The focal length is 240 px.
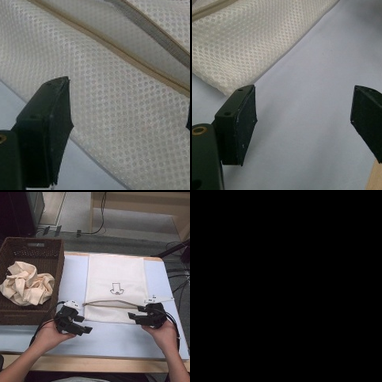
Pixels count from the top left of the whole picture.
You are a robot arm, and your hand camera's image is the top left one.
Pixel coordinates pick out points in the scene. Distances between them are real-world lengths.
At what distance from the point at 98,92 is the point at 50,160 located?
0.292ft

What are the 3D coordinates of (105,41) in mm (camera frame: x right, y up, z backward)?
(8, 39, -171)

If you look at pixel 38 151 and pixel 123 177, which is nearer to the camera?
pixel 38 151

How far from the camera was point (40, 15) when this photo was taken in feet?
0.599

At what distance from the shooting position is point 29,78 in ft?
0.590

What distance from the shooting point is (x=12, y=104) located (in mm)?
182

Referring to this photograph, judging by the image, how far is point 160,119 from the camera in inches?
5.73

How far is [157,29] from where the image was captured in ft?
0.496

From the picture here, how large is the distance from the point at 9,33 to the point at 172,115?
14.0 centimetres

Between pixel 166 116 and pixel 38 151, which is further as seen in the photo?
pixel 166 116

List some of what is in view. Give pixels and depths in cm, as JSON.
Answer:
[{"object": "zipper", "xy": [104, 38], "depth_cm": 17.3}]

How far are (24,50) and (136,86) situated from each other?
0.297 feet

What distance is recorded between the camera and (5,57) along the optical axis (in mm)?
194

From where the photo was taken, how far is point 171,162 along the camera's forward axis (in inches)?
5.32

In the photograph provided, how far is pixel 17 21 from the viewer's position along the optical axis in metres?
0.188

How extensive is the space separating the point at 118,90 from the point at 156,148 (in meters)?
0.044

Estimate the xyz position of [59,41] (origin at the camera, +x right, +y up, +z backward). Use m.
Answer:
(-0.025, 0.038, -0.173)

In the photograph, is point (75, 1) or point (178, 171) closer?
point (178, 171)
